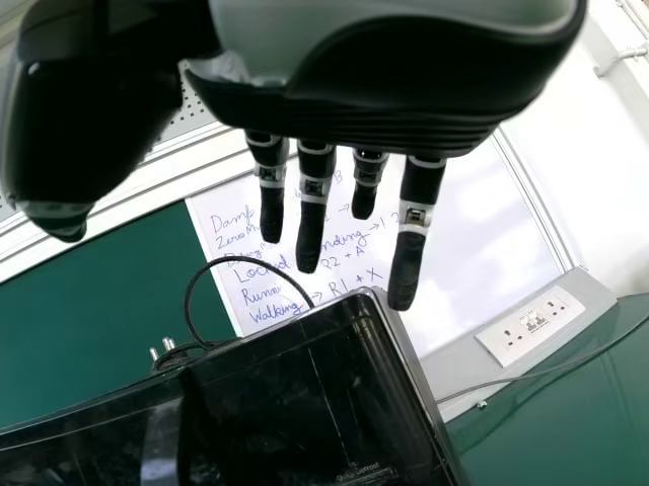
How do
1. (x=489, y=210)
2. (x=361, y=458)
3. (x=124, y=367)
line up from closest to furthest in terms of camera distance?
1. (x=361, y=458)
2. (x=124, y=367)
3. (x=489, y=210)

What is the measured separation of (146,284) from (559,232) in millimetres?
1023

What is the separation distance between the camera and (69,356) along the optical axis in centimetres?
67.4

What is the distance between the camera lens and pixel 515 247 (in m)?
0.884

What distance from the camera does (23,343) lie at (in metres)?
0.667

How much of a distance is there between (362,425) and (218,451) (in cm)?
8.0

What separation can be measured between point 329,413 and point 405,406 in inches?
1.52

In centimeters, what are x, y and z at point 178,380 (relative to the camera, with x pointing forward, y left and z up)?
(18.2, 8.9, -8.9)

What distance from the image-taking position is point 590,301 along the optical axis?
0.726m

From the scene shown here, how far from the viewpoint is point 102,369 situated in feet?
2.215

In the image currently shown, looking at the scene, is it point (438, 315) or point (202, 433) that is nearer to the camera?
point (202, 433)

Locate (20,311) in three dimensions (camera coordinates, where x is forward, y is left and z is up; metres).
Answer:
(0.686, 0.793, -0.230)

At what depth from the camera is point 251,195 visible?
31.61 inches

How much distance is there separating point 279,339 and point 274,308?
0.590m

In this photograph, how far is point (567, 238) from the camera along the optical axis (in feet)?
2.908

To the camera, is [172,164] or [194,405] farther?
[172,164]

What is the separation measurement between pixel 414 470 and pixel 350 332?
0.081 metres

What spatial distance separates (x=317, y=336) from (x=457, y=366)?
0.684 meters

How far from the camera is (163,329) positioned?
2.332 ft

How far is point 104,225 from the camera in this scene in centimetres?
75.0

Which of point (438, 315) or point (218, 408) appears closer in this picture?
point (218, 408)

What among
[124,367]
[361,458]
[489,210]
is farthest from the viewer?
[489,210]

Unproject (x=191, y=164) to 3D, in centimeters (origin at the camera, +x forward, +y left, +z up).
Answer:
(79.7, 33.5, 12.5)
